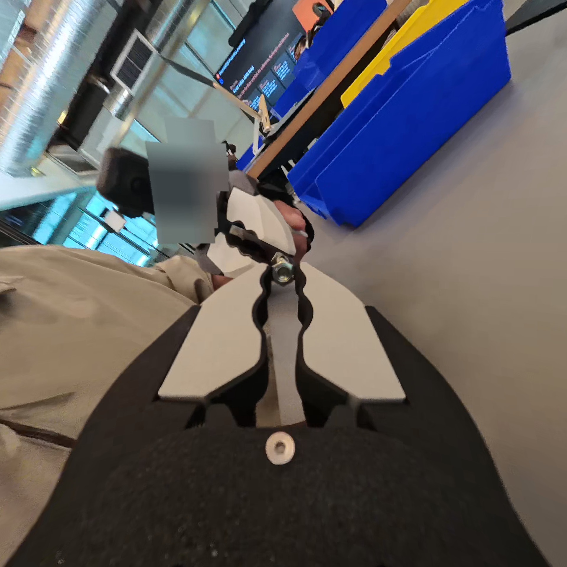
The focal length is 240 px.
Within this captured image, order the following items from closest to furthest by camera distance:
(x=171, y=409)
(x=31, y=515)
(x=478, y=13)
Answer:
(x=171, y=409) → (x=31, y=515) → (x=478, y=13)

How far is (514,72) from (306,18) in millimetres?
3978

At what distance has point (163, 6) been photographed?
310.9 cm

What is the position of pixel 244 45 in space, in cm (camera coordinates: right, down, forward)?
(-49.2, -303.0, 303.4)

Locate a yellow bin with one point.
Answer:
(406, 41)

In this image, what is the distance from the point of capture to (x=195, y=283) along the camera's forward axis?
1.409ft

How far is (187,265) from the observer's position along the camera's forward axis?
44.5cm

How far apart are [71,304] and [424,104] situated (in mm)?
499

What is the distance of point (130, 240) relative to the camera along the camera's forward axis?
4433mm

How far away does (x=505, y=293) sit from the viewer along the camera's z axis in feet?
0.55

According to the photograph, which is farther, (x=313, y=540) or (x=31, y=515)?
(x=31, y=515)

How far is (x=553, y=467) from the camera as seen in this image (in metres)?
0.11

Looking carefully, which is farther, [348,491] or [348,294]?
[348,294]

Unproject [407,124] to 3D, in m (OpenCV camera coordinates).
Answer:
(0.159, -0.203, 0.304)

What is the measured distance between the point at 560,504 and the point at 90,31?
12.922 ft

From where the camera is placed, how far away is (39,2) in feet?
7.52

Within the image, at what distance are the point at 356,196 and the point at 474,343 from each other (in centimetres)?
24.3

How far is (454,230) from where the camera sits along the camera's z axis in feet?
0.75
